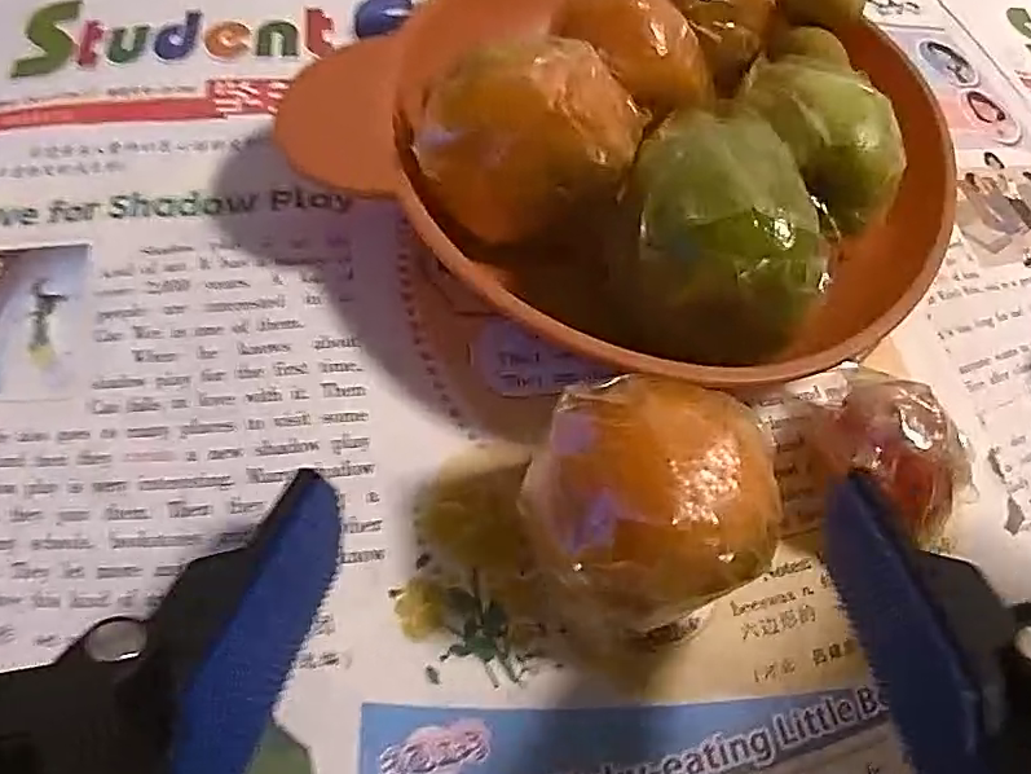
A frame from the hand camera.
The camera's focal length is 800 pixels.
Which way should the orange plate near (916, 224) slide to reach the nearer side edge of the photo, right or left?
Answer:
right
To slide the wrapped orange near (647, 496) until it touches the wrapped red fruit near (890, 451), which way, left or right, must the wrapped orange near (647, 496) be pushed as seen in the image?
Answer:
right
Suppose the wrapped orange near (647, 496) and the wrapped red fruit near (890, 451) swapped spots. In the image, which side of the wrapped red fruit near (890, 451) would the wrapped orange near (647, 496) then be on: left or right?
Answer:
right
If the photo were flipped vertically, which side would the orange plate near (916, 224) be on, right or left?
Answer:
right
